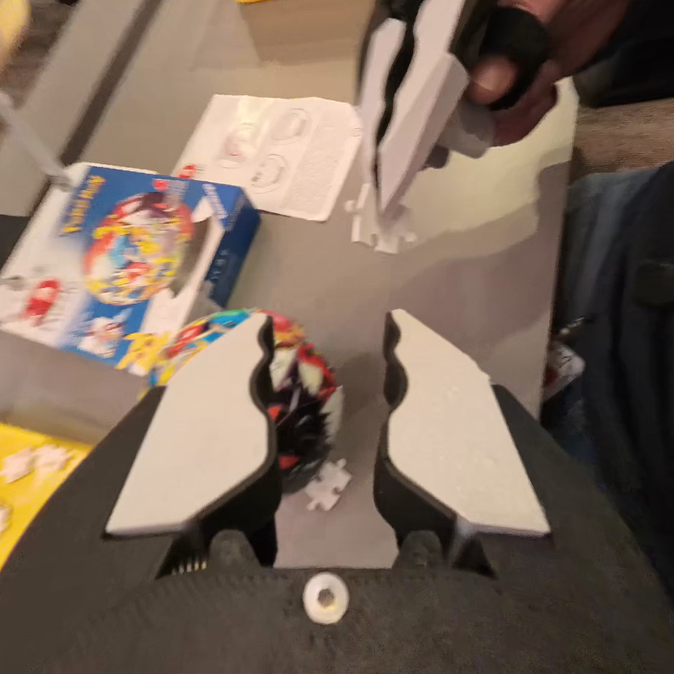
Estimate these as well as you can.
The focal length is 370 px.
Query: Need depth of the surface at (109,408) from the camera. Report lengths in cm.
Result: About 35.0 cm.
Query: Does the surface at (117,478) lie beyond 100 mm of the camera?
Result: No
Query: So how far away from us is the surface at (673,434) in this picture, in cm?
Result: The depth is 20.7 cm.
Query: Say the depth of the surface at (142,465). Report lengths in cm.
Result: Looks like 7.0 cm.
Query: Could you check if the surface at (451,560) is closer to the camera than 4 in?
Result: Yes
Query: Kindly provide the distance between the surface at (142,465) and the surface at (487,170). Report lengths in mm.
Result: Straight line: 369 mm.
